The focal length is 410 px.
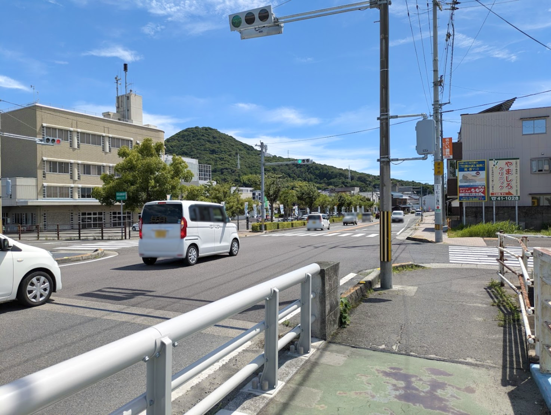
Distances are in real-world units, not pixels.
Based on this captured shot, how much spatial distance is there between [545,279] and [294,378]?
2.43 meters

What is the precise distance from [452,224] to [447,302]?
31.0 metres

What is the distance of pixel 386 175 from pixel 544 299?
4379 millimetres

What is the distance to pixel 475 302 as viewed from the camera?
6.95 metres

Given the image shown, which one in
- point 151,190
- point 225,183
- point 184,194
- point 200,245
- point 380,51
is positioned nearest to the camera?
point 380,51

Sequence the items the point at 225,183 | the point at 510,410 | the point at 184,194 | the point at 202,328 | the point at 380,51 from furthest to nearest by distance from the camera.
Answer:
the point at 225,183, the point at 184,194, the point at 380,51, the point at 510,410, the point at 202,328

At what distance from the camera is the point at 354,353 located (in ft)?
14.9

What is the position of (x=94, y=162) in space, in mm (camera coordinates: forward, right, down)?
(52156, -23153, -5728)

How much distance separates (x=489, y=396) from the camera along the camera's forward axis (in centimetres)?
356

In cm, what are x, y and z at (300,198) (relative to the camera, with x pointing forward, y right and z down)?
(6969, 429, -157)

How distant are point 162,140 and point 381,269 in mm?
57628

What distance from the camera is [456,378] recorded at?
3.92 metres

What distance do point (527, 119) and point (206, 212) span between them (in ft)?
95.3

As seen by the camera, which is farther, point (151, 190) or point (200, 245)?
point (151, 190)

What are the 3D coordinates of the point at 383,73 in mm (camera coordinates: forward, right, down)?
(7824, 2076, -2578)

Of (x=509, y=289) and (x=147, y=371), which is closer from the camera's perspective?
(x=147, y=371)

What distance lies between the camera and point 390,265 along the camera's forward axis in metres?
7.95

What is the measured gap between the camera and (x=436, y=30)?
882 inches

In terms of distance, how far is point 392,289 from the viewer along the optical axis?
313 inches

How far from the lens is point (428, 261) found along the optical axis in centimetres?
1318

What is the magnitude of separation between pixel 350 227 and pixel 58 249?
28.9 m

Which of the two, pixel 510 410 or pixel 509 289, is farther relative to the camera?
pixel 509 289

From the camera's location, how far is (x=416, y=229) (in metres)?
34.4
